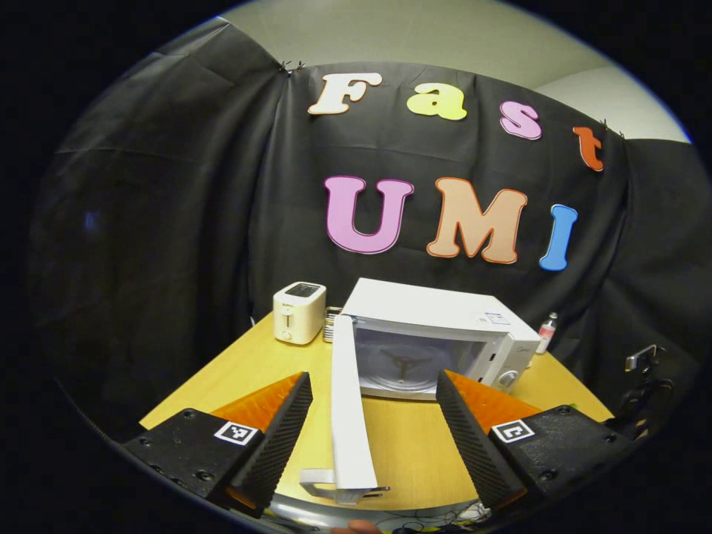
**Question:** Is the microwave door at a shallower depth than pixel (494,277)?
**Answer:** Yep.

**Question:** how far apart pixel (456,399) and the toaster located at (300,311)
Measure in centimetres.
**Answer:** 55.7 centimetres.

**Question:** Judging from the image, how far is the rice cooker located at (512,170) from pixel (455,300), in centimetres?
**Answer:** Not in frame.

